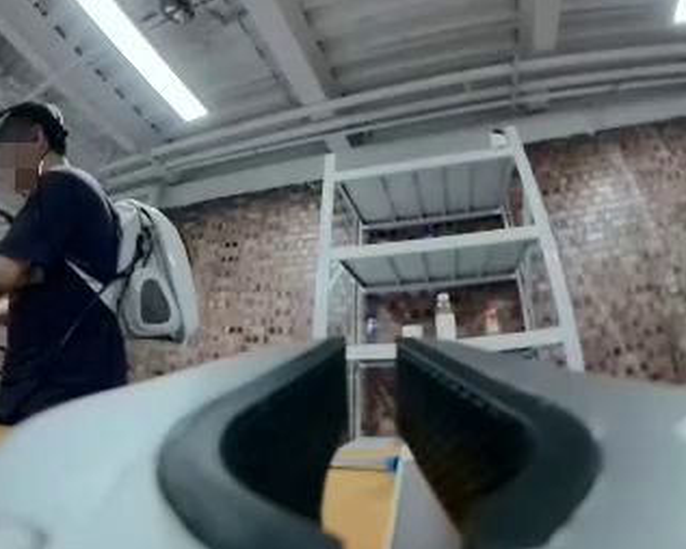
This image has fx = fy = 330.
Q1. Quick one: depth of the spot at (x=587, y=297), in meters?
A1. 1.583 meters.

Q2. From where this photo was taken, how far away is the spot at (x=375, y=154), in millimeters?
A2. 2303 millimeters.

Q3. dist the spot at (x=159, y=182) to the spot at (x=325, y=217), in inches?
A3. 91.5 inches.

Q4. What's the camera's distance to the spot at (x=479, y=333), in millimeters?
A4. 1733 millimeters.

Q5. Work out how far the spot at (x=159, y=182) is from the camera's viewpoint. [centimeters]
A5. 290.9 centimeters.

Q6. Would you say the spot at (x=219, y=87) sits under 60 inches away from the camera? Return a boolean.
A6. False

